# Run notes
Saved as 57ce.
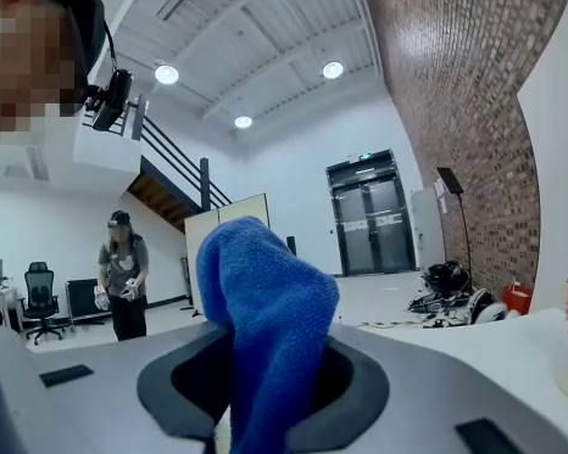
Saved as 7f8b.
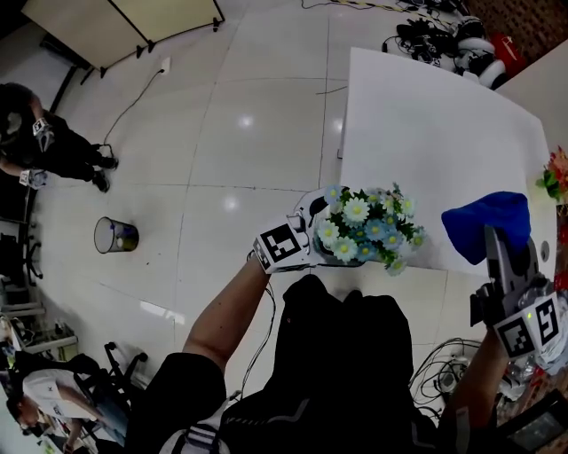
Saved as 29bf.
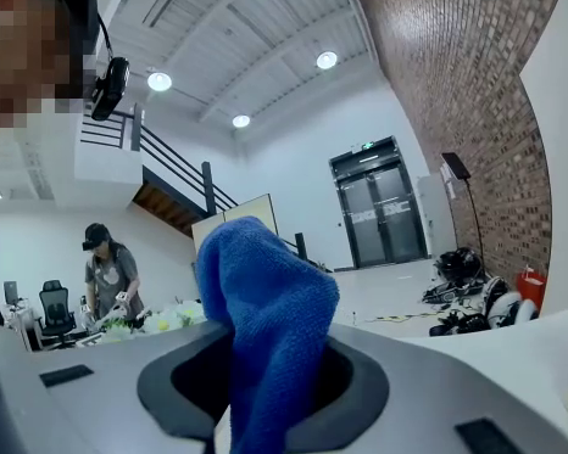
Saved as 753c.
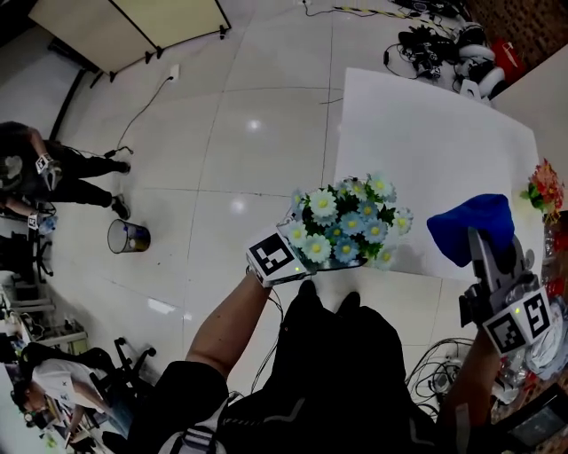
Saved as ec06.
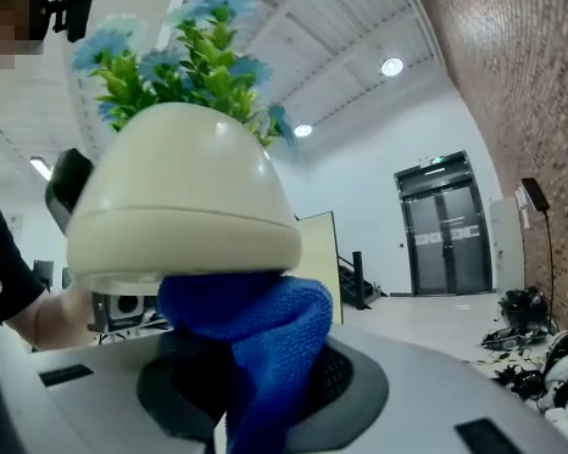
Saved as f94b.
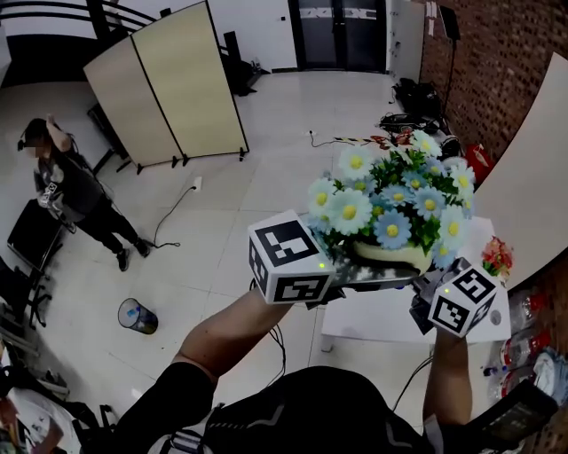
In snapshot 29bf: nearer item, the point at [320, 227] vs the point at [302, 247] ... point at [302, 247]
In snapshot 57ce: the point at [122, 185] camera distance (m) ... 2.66
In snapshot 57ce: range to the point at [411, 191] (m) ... 4.30
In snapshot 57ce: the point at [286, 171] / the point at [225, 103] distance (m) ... 3.15
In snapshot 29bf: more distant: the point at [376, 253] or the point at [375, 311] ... point at [376, 253]
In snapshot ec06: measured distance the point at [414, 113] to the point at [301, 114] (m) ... 3.52
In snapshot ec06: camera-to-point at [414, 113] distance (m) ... 4.06
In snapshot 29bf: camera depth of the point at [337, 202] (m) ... 5.22
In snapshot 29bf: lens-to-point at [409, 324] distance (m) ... 1.71
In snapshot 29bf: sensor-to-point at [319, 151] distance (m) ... 5.38
